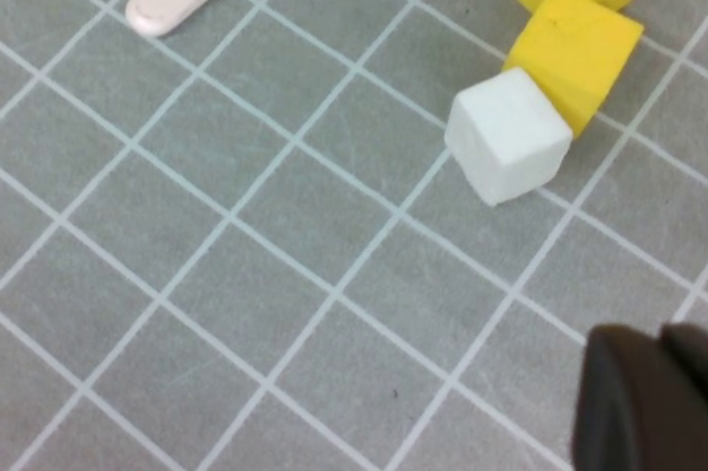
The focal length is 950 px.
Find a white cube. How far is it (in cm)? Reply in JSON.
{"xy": [506, 136], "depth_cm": 33.1}
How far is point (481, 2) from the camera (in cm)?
39.3
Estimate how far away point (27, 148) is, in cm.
36.8
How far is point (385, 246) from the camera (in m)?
0.353
